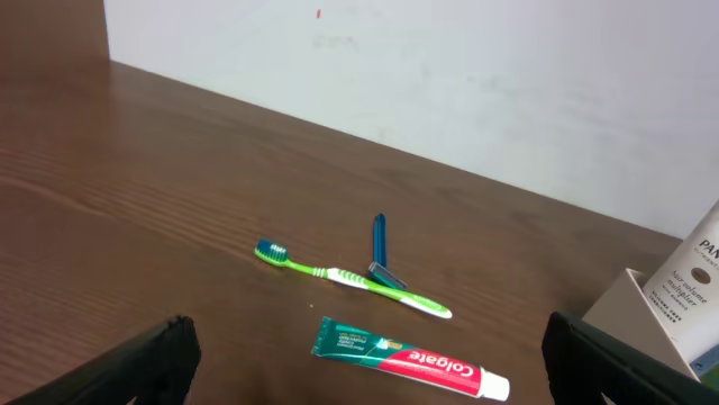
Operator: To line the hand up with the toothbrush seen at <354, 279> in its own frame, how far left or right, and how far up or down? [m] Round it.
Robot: 0.01 to the left; 0.13 down
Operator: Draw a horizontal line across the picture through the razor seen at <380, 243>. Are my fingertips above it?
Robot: no
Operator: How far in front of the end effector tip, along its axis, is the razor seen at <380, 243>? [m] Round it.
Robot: 0.26
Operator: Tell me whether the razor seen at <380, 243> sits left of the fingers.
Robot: no
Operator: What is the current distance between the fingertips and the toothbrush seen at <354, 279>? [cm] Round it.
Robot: 24
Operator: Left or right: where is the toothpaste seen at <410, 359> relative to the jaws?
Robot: right
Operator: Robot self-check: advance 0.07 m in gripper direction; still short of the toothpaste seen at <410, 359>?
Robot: yes
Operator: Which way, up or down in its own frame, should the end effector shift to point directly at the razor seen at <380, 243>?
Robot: down
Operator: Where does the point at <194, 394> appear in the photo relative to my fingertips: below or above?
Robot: below
